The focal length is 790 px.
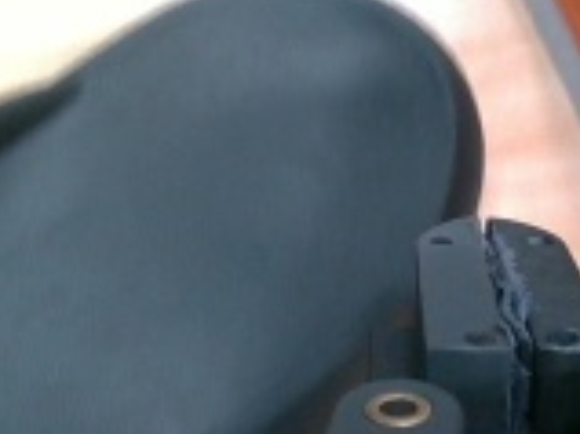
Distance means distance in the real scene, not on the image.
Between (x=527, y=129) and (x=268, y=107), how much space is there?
0.077m

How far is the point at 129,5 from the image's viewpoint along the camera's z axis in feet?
0.703

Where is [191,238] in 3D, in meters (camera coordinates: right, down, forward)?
(-0.018, 0.004, 0.153)

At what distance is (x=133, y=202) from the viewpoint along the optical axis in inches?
6.16

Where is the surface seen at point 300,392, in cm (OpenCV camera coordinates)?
(0.2, 2.8, 12.7)

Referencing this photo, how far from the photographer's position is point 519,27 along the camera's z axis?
0.223 meters

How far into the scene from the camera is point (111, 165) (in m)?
0.161

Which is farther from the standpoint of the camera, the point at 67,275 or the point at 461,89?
the point at 461,89

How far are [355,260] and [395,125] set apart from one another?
3.6 centimetres

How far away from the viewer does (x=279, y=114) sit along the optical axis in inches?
6.65

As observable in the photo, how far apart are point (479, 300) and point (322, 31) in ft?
0.351

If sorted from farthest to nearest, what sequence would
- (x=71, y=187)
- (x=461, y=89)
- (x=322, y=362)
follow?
(x=461, y=89) > (x=71, y=187) > (x=322, y=362)

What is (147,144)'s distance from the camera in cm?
16.4

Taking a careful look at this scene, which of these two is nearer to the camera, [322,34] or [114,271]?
[114,271]

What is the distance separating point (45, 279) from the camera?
0.149 meters

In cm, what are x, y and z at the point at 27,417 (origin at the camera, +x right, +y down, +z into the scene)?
(-4.3, 3.4, 13.7)

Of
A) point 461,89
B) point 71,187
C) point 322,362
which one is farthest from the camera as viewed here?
point 461,89

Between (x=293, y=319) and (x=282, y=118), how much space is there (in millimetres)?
47

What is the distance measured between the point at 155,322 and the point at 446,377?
77 millimetres

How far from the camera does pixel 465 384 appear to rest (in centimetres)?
7.8

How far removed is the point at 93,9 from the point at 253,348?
11.3 cm

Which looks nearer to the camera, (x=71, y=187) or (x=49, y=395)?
(x=49, y=395)

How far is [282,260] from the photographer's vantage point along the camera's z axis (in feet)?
0.497
